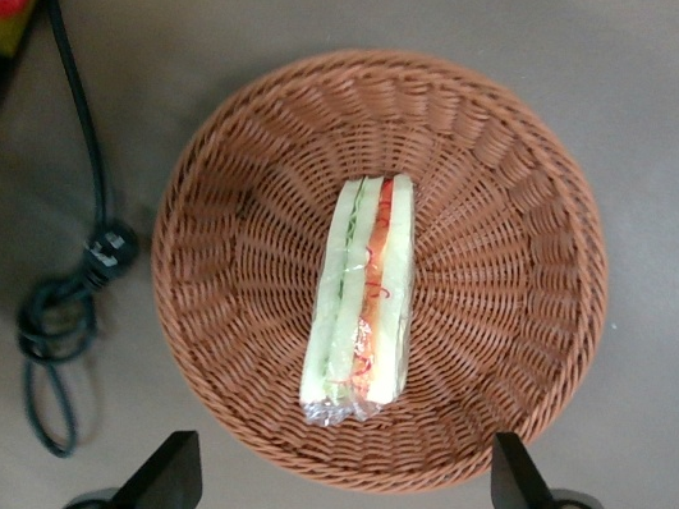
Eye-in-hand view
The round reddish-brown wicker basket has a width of two hundred eighty-nine millimetres.
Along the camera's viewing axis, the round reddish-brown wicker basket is three hundred forty-six millimetres out.
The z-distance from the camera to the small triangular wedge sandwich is two hundred seventy-five millimetres.
